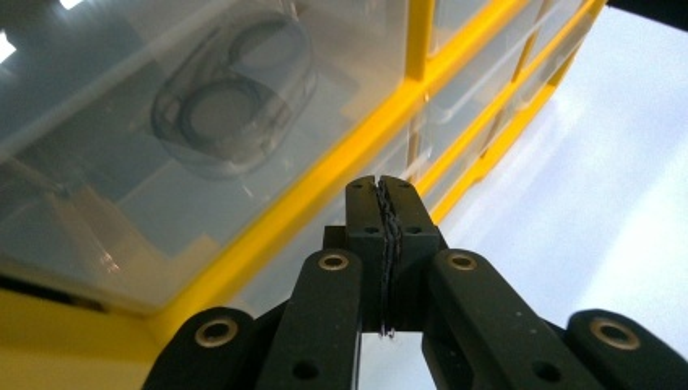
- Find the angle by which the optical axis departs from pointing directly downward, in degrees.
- 28 deg
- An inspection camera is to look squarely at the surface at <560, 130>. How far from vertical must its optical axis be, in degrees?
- 0 deg
